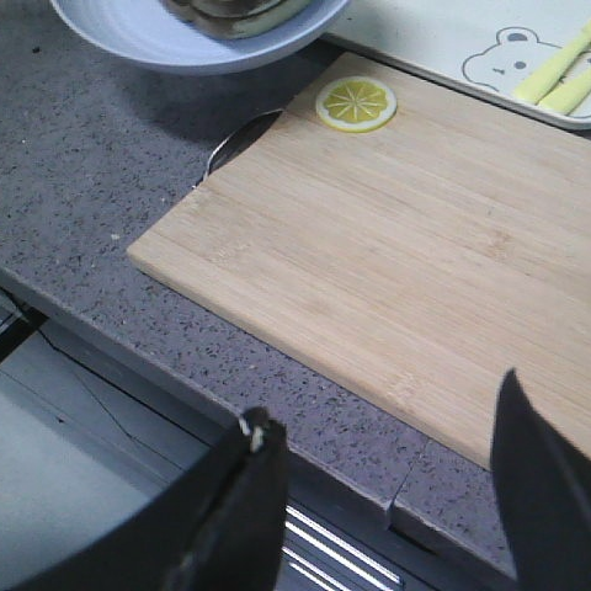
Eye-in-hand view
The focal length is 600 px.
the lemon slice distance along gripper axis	0.352 m.
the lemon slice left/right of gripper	Left.
